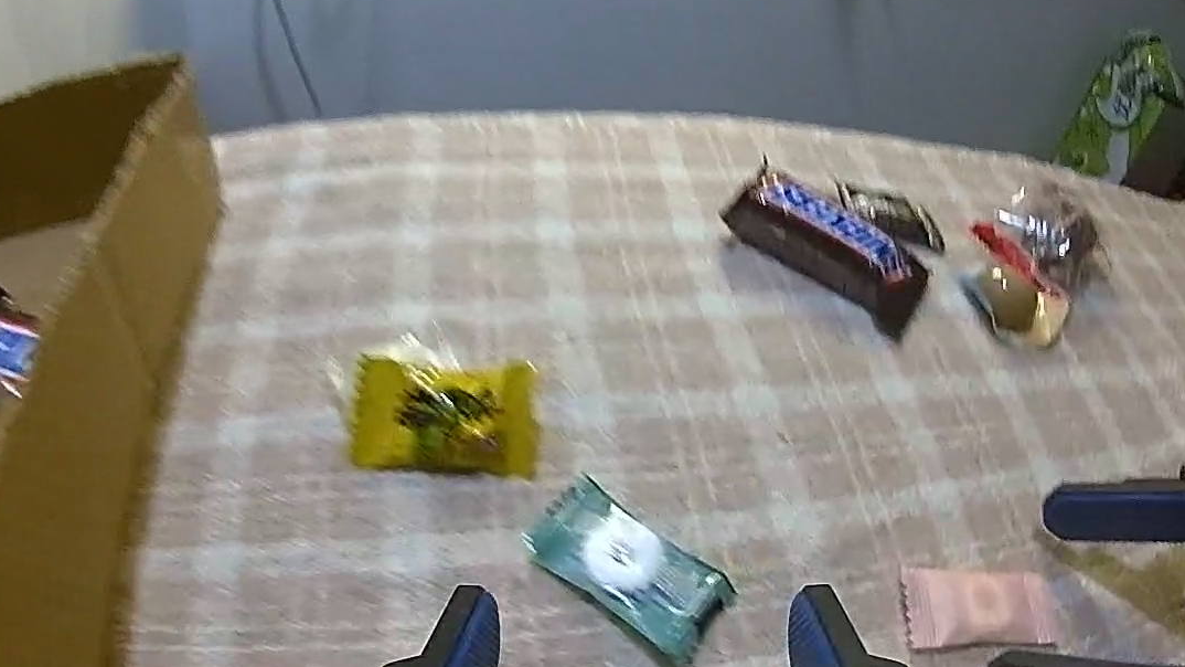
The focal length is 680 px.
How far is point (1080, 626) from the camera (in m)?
0.162
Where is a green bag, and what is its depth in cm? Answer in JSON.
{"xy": [1129, 103], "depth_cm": 66.6}
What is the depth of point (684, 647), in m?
0.144
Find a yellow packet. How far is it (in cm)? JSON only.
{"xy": [447, 415], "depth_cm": 16.1}
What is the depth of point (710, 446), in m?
0.182
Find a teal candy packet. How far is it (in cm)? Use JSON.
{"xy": [623, 568], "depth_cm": 15.2}
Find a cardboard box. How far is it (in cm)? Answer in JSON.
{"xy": [95, 398], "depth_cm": 11.8}
